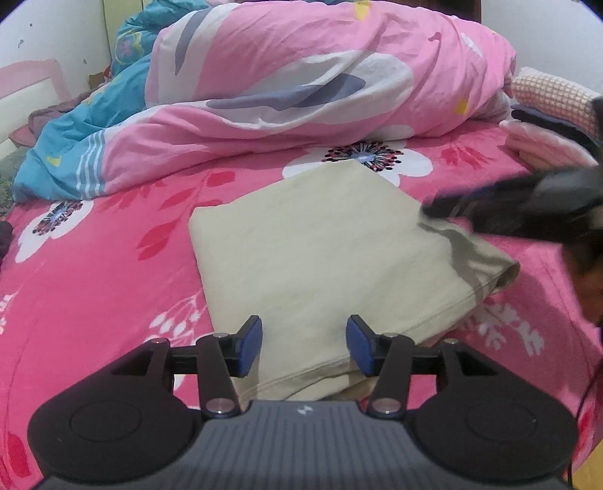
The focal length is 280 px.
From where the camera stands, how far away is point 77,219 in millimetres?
396

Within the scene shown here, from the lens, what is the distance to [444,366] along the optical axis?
7.4 centimetres

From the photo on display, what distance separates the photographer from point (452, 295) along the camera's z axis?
15.4 cm

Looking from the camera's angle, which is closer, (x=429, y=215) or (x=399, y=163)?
(x=429, y=215)

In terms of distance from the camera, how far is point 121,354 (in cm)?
19.9

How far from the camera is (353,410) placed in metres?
0.060

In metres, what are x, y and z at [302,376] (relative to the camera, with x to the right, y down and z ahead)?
(-0.001, 0.061, 0.136)

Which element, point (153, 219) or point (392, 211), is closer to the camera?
point (392, 211)

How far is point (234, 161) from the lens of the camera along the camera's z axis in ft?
1.507

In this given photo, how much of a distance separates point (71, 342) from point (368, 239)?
30.2 centimetres

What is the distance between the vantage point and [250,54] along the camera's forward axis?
1.130 ft

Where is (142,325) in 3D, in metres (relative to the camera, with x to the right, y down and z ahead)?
(-0.148, 0.062, 0.224)

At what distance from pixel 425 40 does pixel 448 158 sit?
0.256 metres

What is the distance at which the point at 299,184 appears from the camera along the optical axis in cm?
27.6

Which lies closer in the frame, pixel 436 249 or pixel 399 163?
pixel 436 249

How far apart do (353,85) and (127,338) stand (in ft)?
1.443

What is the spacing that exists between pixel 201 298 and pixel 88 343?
0.430ft

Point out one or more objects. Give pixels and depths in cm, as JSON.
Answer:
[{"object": "beige folded garment", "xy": [323, 256], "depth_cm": 19.6}, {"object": "pink floral bedsheet", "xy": [98, 271], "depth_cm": 28.4}]
